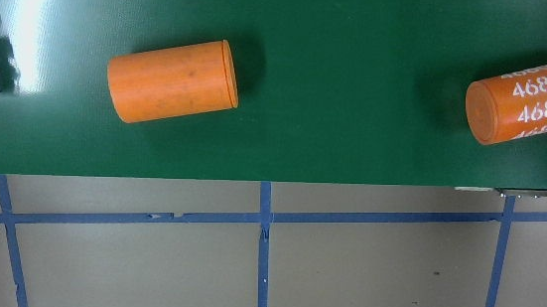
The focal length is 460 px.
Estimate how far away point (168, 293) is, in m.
0.47
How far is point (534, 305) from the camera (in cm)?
48.5
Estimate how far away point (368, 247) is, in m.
0.46
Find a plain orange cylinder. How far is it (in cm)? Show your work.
Position in the image: (189, 79)
Endpoints: (110, 91), (234, 73)
Apparent size = sqrt((234 - 110)^2 + (91 - 73)^2) = 125 px
Real size ≈ 8.2 cm
Distance from the camera = focal length * real size / apparent size = 460 * 8.2 / 125 = 30.2 cm
